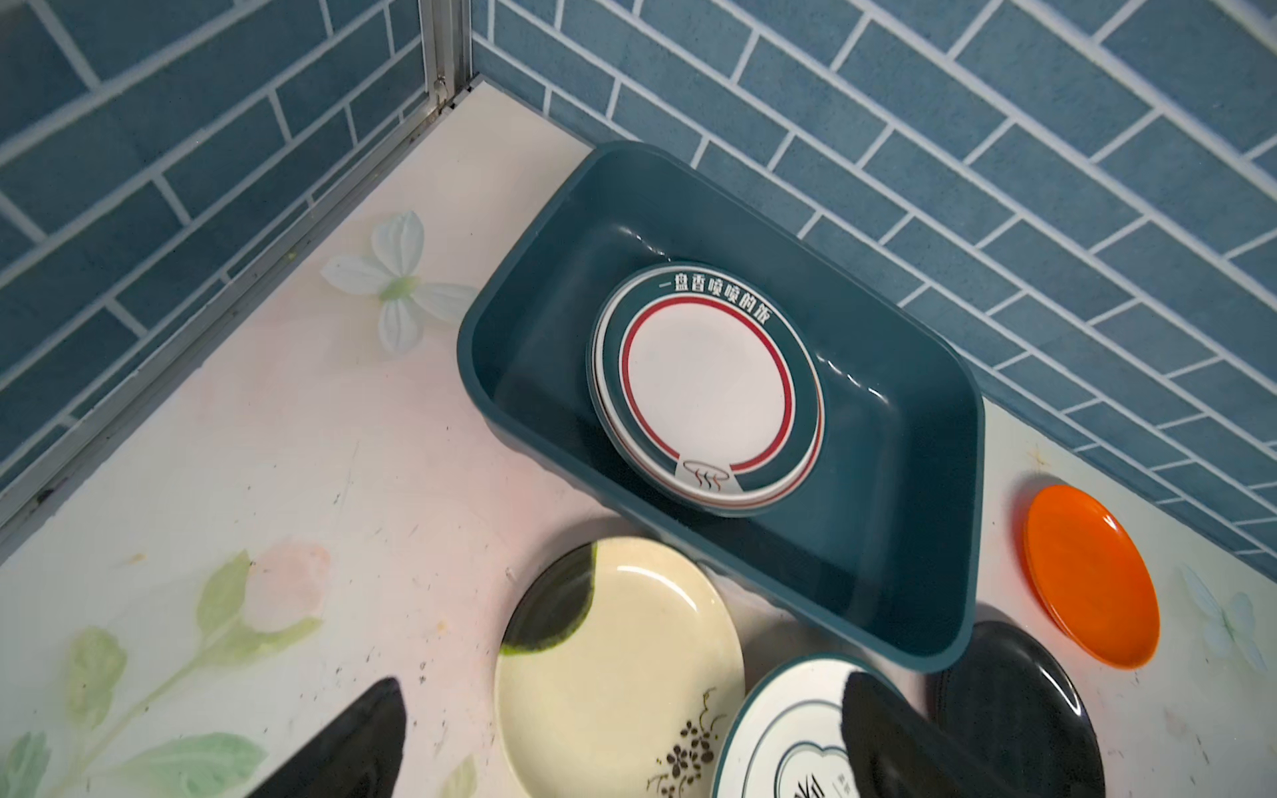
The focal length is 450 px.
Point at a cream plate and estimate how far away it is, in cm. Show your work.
Location: (618, 660)
Endpoints: (496, 667), (742, 667)
Span in the image = 742 − 496 = 246 px
Real span ≈ 15.6 cm
Distance = focal length × real span / span in the image = 450 × 15.6 / 246 = 28.5 cm
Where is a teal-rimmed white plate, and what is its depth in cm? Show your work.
Location: (702, 372)
Endpoints: (640, 272), (771, 503)
Span in the image = √((771 − 640)² + (503 − 272)²) = 266 px
Real span ≈ 19.0 cm
Distance = focal length × real span / span in the image = 450 × 19.0 / 266 = 32.1 cm
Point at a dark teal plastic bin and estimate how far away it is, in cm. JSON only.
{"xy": [862, 552], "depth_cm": 35.5}
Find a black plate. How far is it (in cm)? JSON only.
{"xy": [1008, 707], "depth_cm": 34.5}
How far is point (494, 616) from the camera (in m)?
0.269
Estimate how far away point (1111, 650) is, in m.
0.394
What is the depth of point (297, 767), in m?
0.069
